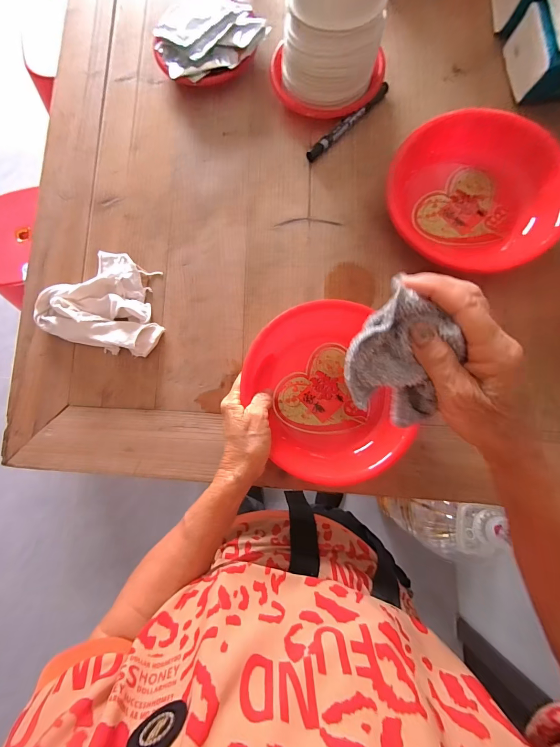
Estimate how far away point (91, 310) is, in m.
0.41
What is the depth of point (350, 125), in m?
0.42
